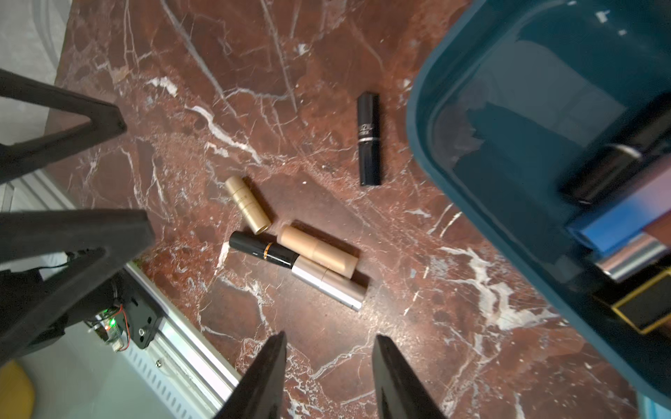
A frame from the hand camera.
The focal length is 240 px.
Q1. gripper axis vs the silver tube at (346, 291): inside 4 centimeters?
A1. nope

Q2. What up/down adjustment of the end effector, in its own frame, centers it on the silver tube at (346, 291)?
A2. 7.4 centimeters down

